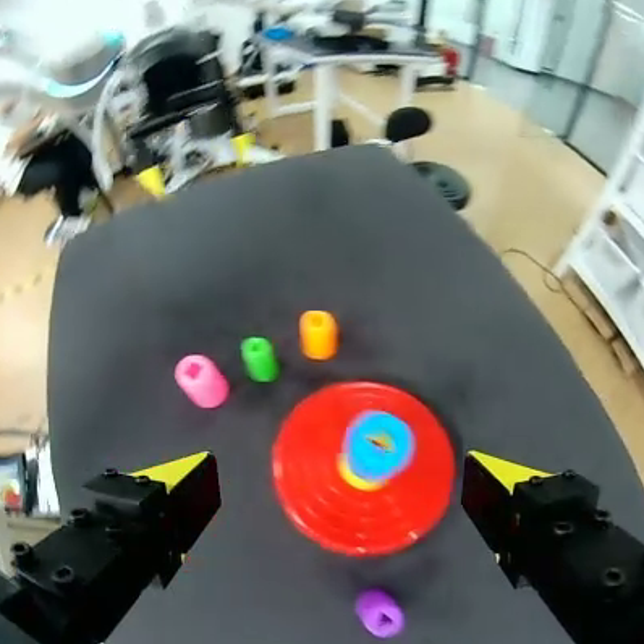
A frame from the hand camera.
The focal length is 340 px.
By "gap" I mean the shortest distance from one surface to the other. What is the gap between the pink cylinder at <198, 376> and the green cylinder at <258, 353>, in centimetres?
2cm
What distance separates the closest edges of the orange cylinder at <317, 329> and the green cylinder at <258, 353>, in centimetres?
3cm
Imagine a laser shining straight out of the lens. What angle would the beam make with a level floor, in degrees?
56 deg
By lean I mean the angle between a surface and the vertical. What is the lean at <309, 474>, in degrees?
87 deg
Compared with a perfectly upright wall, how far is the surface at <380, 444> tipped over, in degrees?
75 deg
